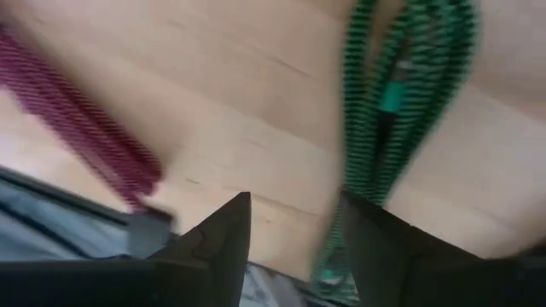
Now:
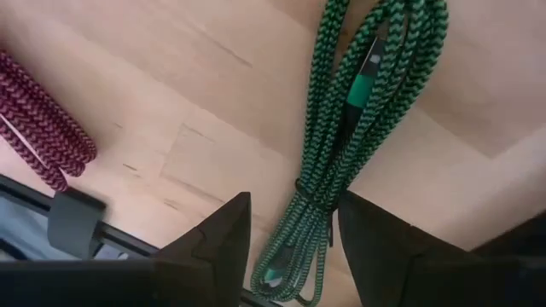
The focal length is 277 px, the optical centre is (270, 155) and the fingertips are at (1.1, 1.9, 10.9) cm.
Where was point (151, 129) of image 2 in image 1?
[209, 144]
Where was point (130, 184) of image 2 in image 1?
[193, 197]
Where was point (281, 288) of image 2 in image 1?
[337, 286]
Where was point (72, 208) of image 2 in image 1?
[145, 222]
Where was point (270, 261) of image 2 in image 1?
[327, 261]
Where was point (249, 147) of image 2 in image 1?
[303, 153]
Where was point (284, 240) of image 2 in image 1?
[336, 242]
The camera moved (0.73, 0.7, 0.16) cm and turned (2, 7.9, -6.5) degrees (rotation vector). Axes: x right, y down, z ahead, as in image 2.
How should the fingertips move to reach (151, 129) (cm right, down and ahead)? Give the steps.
Same point in image 1: (209, 144)
Lens distortion: small
Corrected for the turn = (209, 144) rotated by (-2, -7.9, 6.5) degrees = (169, 144)
Parallax in x = 169 − 151 = 18 px
Pixels from centre = 169 − 270 = -101 px
Depth = (focal length × move right − pixels from centre × move ahead) / parallax = (277 × 0.73 − (-101) × 0.16) / 18 = (202.21 − (-16.16)) / 18 = 218.37 / 18 = 12.1 cm
Right of the camera = (x − centre x) × depth / focal length = (151 − 270) × 12.1 / 277 = -5.2 cm
Down from the camera = (y − centre y) × depth / focal length = (129 − 155) × 12.1 / 277 = -1.1 cm
From the fingertips = (right, down, depth) − fingertips = (-5.2, -1.1, 12.1) − (1.1, 1.9, 10.9) = (-6.3, -3.0, 1.2) cm
Would the fingertips close on that exact spot? no
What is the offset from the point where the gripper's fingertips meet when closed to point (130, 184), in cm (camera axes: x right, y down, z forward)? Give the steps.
Same point in image 1: (193, 197)
Lens distortion: small, but there's too little parallax to triangulate reliably
Estimated depth ≈ 14.5 cm
Right of the camera = (x − centre x) × depth / focal length = (130 − 270) × 14.5 / 277 = -7.3 cm
Down from the camera = (y − centre y) × depth / focal length = (184 − 155) × 14.5 / 277 = 1.5 cm
From the fingertips = (right, down, depth) − fingertips = (-7.3, 1.5, 14.5) − (1.1, 1.9, 10.9) = (-8.4, -0.4, 3.6) cm
Would the fingertips close on that exact spot? no
